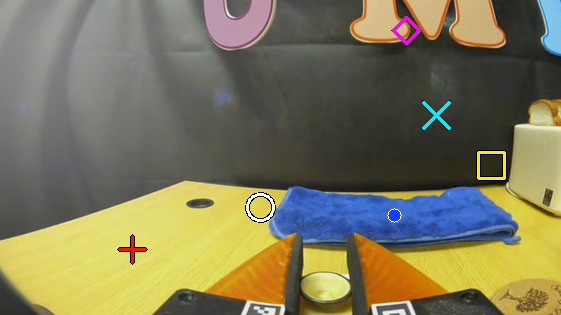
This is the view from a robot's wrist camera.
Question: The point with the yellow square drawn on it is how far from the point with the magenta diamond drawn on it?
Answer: 36.9 cm

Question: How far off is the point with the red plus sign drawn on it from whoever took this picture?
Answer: 28.2 cm

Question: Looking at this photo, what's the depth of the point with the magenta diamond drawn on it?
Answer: 38.3 cm

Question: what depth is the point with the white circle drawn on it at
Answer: 46.8 cm

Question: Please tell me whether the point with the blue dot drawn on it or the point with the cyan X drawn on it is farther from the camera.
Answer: the point with the cyan X drawn on it

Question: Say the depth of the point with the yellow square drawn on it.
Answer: 41.1 cm

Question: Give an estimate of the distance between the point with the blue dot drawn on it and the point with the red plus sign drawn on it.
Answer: 34.8 cm

